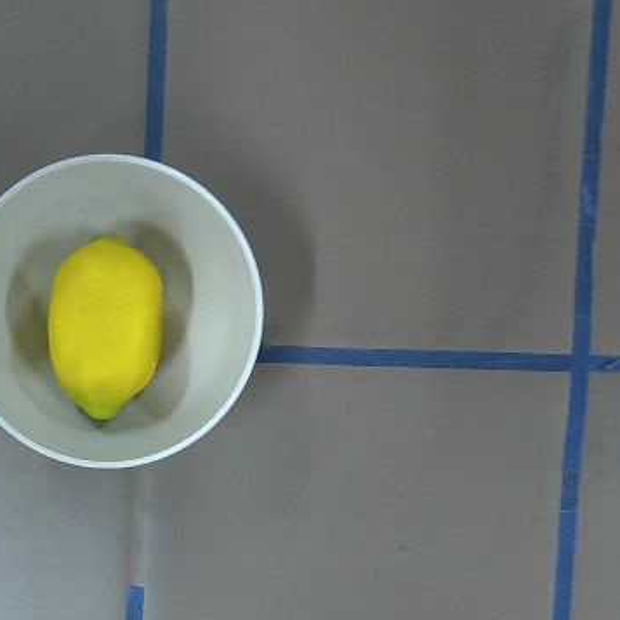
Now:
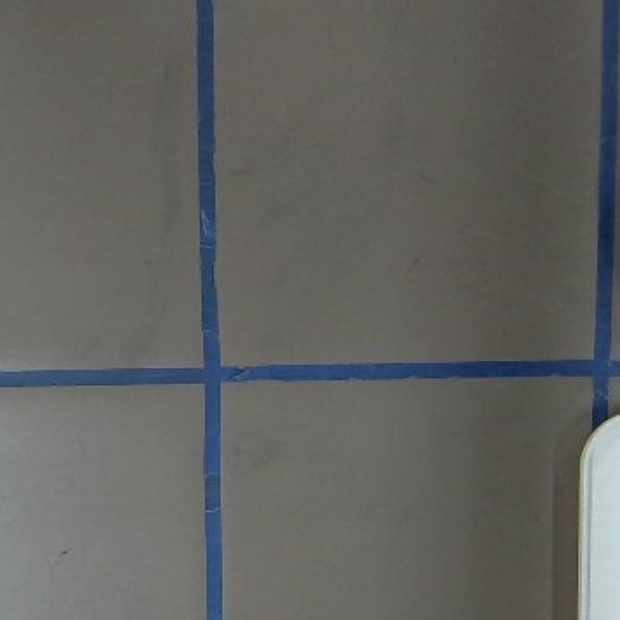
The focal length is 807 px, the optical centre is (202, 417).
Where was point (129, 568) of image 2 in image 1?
[472, 569]
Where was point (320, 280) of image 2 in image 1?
out of view
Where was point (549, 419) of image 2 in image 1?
out of view
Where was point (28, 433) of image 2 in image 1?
[376, 416]
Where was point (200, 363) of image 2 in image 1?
[569, 350]
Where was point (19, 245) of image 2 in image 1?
[385, 214]
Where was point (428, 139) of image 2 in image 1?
out of view
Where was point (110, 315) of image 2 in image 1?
[476, 293]
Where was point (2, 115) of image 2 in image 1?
[379, 75]
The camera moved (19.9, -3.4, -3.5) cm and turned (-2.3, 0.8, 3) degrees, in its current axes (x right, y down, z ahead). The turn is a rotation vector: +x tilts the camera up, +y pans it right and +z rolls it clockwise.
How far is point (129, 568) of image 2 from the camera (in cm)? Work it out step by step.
In image 1: (472, 569)
Lens distortion: small
With the camera's turn undone = (472, 569) rotated by (2.3, -0.8, -3) degrees = (465, 521)
Disparity in x = 465 - 129 = 336 px
Pixels from centre = 465 - 202 = 263 px
Depth = (focal length * move right - pixels from centre * move ahead) / disparity = (807 * 19.9 - 263 * (-3.5)) / 336 = (16059.3 - (-920.5)) / 336 = 16979.8 / 336 = 50.5 cm
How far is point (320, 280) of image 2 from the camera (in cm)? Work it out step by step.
In image 1: out of view, so can't triangulate
Depth by eye: about 48.5 cm
